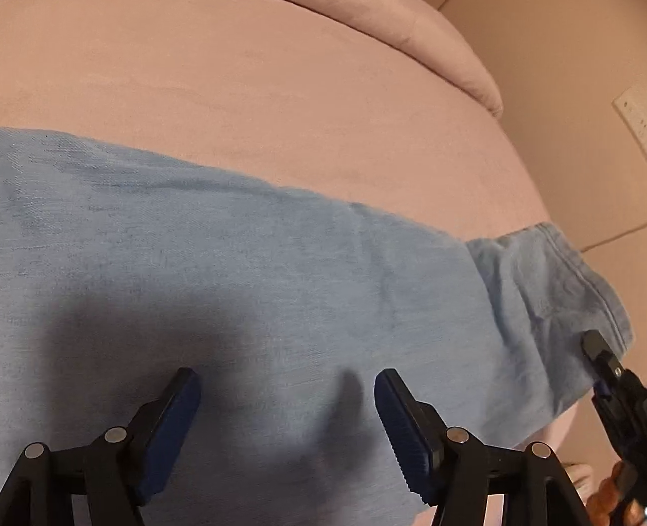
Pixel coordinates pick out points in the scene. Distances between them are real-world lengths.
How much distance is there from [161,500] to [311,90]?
27.2 cm

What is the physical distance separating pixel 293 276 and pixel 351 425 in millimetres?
75

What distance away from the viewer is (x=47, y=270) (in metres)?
0.09

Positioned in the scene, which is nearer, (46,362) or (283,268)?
(46,362)

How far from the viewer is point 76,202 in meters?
0.10

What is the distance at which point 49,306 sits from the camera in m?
0.08

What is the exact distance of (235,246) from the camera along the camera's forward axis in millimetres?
136

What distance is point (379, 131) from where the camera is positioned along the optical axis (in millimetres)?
250

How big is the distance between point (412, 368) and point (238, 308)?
0.10 m

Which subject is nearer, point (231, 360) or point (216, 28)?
point (231, 360)

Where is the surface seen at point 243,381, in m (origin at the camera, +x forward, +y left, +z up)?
(0.115, 0.031, -0.046)

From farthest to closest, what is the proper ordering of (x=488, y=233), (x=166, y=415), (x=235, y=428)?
(x=488, y=233), (x=235, y=428), (x=166, y=415)

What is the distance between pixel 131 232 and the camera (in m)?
0.11

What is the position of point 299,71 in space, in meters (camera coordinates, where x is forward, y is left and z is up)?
(0.229, 0.016, 0.162)

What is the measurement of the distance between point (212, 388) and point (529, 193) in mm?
599

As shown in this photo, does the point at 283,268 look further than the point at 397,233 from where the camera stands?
No

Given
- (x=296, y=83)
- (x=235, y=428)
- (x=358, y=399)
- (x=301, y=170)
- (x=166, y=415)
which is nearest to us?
(x=166, y=415)

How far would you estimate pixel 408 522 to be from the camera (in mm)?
123

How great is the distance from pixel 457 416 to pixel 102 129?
0.25 metres

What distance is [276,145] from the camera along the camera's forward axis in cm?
17.7

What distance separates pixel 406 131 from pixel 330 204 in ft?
0.54

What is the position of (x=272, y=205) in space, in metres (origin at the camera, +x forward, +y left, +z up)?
(0.155, 0.025, 0.029)

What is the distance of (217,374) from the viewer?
11.0cm
